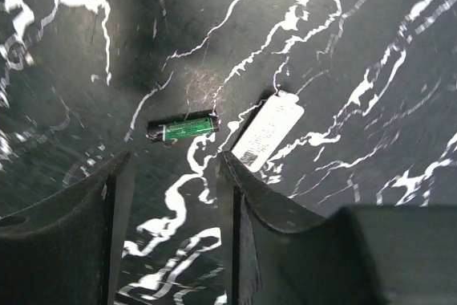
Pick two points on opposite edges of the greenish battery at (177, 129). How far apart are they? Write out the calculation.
Actual span ~ 4.4 cm
Endpoints: (146, 135), (218, 122)
Apparent span = sqrt((218 - 146)**2 + (135 - 122)**2) = 73 px
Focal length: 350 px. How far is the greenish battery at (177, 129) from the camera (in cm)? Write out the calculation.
Depth = focal length * actual span / apparent span = 350 * 4.4 / 73 = 21.1 cm
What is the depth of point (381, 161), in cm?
23.8
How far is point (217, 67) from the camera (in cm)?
19.8
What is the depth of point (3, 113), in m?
0.203
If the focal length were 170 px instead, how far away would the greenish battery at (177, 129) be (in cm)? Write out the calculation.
Depth = focal length * actual span / apparent span = 170 * 4.4 / 73 = 10.2 cm
